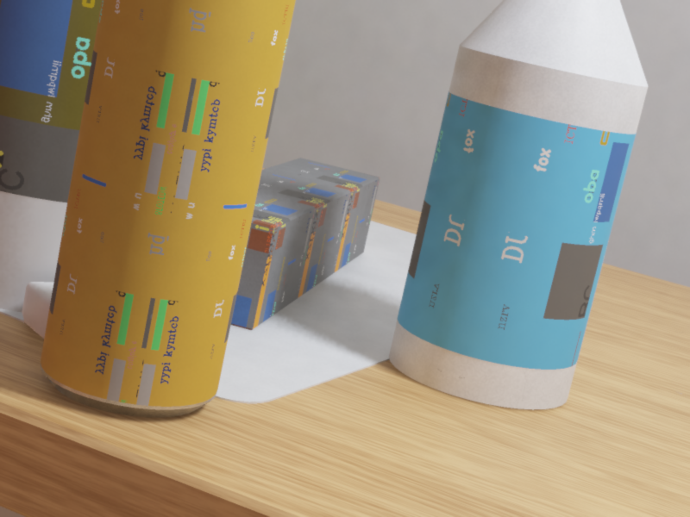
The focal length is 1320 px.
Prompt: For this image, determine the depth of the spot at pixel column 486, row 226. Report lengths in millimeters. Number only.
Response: 450

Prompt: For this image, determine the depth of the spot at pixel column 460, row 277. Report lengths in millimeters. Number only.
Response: 457

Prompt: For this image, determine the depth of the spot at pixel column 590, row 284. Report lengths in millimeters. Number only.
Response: 467

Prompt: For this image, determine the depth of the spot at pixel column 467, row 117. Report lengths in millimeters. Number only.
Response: 454

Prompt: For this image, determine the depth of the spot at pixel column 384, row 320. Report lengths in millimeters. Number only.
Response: 546

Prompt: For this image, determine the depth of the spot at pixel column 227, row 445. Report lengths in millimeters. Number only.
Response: 371

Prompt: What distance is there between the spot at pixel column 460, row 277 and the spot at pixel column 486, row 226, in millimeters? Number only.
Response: 21

